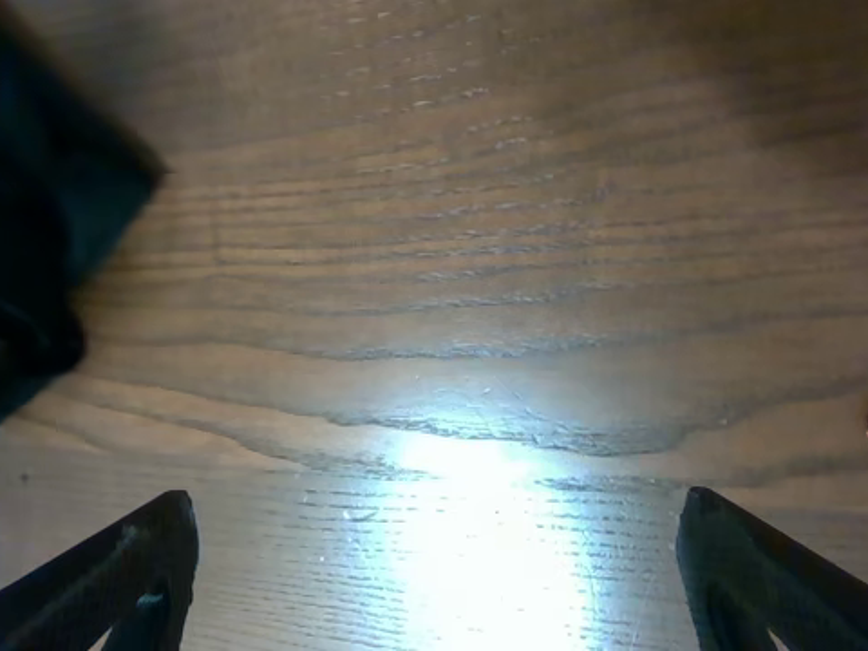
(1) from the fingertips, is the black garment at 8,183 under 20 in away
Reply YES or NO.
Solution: YES
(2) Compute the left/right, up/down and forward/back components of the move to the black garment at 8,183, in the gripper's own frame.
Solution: left 6.9 in, up 1.0 in, forward 6.6 in
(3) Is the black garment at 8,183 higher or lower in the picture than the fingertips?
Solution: higher
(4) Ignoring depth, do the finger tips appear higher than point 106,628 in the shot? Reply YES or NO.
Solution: YES
